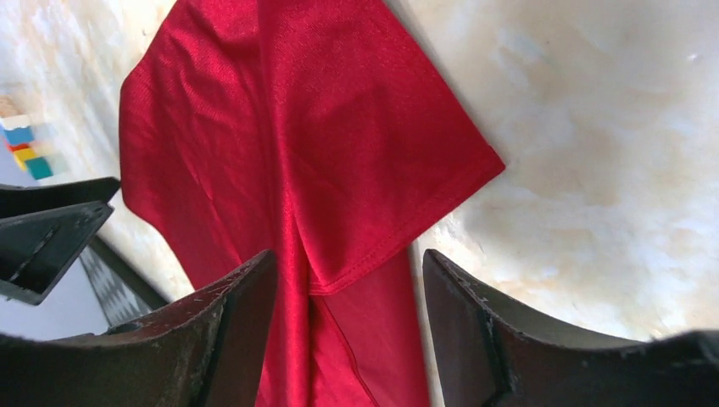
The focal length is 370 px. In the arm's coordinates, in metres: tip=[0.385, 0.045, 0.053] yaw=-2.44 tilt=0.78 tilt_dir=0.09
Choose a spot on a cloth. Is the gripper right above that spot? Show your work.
Cloth: at (305, 148)
Spot straight below the gripper: (391, 228)
Error right in the image ≈ -0.047 m
Error up in the image ≈ 0.031 m
Image right, in the arm's axes = (cos(yaw), sin(yaw)) = (cos(-2.44), sin(-2.44)) = (-0.764, -0.645)
Image up, in the arm's axes = (-sin(yaw), cos(yaw)) = (0.645, -0.764)
Move = error right × image right + error up × image up = -0.047 × (-0.764, -0.645) + 0.031 × (0.645, -0.764) = (0.056, 0.007) m
New position = tip + move = (0.385, 0.045) + (0.056, 0.007) = (0.441, 0.052) m
Length of the move = √(0.056² + 0.007²) = 0.056 m
Lined up (within 0.02 m)? 0.056 ≥ 0.02, so no
